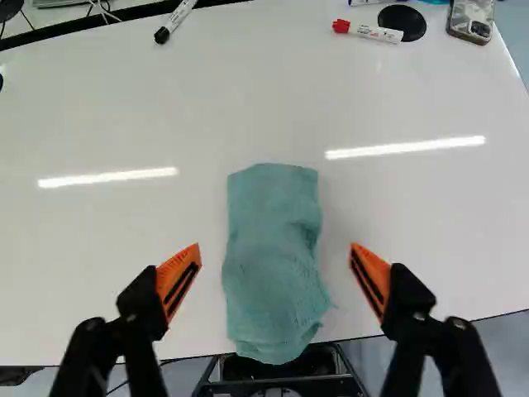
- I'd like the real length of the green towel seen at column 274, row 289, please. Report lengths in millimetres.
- Roughly 247 mm.
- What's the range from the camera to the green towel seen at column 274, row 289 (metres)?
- About 0.223 m.
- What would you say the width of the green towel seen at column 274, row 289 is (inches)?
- Just about 4.7 in.
